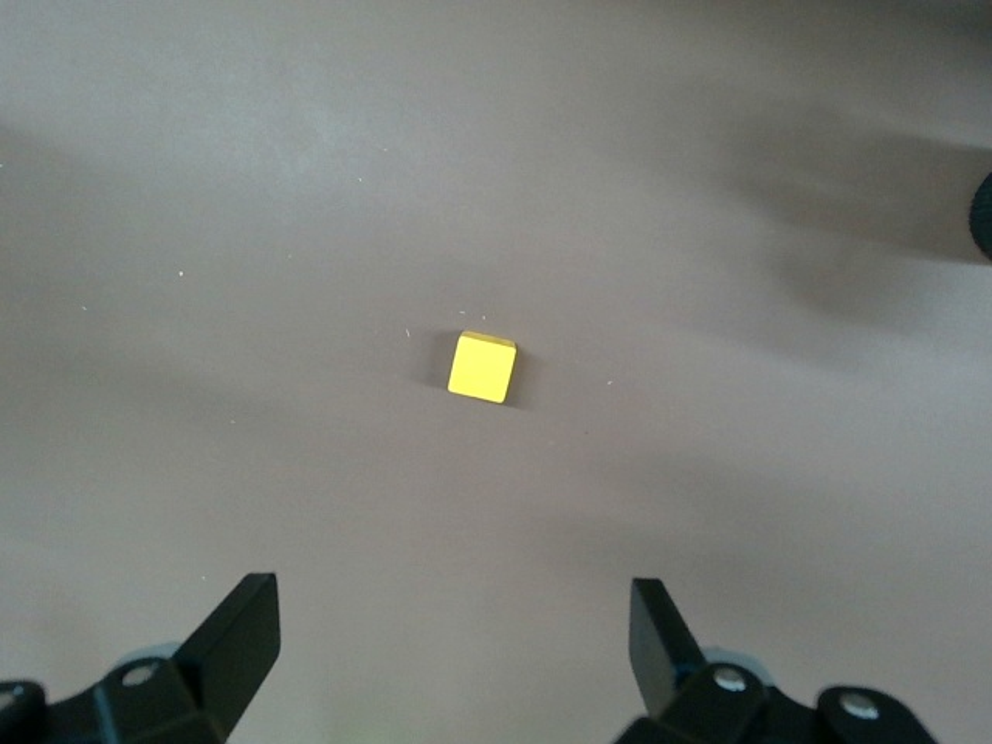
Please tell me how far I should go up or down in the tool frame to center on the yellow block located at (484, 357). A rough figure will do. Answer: 3 centimetres up
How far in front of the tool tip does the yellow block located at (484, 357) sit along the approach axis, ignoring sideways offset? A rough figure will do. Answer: around 35 centimetres
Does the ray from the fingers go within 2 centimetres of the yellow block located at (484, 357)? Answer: no
